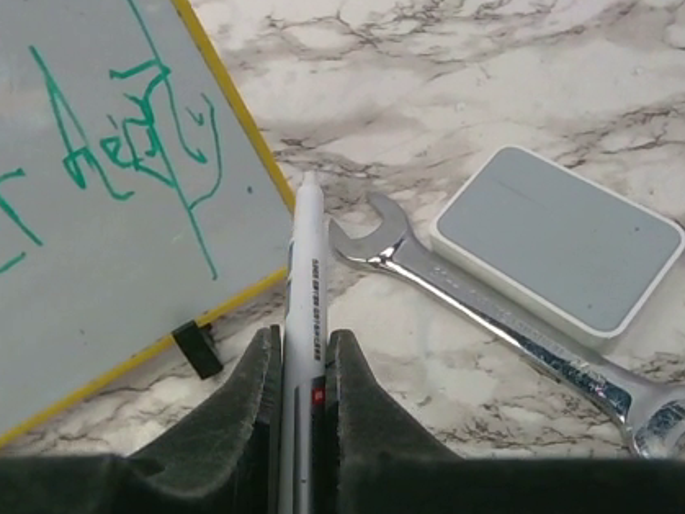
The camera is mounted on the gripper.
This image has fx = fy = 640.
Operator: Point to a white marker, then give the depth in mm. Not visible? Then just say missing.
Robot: 306,249, 161 millimetres
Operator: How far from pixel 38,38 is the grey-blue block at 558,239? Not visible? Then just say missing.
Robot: Around 237 millimetres.
